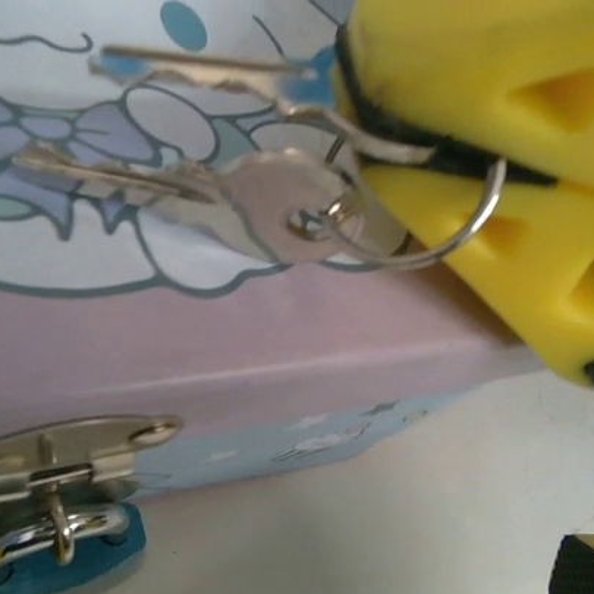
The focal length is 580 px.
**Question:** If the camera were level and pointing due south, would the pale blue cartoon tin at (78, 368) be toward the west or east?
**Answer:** east

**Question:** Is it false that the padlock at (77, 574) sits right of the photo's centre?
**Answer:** yes

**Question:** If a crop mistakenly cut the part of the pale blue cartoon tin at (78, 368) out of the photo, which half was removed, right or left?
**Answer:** left

